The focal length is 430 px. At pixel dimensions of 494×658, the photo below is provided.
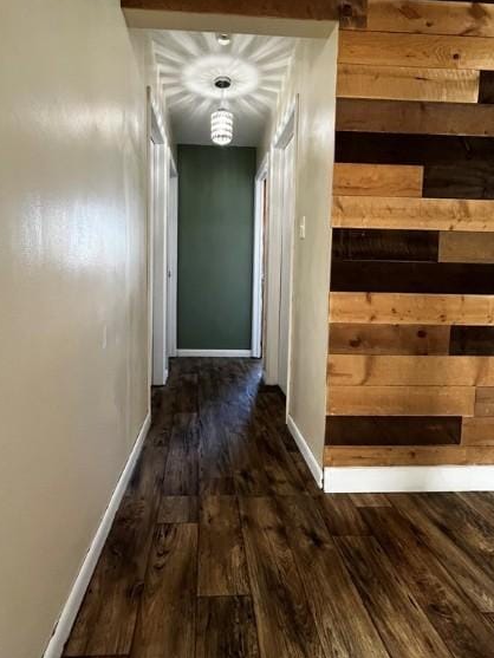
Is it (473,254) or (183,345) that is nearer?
(473,254)

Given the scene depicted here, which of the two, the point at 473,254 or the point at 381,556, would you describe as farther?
the point at 473,254

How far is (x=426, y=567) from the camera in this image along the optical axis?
1.63 meters

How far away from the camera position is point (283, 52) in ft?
8.94

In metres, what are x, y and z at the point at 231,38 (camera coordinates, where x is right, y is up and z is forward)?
(-0.10, 1.80, 2.52)

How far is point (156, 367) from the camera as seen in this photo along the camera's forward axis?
3604mm

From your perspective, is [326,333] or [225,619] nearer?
[225,619]

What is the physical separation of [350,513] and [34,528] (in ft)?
4.52

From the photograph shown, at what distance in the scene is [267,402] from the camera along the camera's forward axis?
341 cm

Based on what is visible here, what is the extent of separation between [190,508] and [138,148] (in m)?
1.79

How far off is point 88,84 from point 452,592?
203 cm

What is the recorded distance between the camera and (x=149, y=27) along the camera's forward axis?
74.4 inches

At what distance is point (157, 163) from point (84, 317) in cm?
229

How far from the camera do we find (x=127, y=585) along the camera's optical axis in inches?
56.8

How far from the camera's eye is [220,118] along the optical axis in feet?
10.8

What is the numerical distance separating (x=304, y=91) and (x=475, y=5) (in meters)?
0.88

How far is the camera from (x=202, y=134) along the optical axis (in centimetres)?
432

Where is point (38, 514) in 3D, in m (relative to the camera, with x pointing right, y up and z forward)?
(-0.50, -0.44, 1.01)

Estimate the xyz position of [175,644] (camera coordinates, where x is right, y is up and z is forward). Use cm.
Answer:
(-21, -88, 125)

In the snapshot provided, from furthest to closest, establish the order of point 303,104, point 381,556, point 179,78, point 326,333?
point 179,78 > point 303,104 > point 326,333 > point 381,556

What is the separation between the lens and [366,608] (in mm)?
1422

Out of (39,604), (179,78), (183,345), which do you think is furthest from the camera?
(183,345)

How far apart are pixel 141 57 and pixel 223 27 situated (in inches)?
21.5
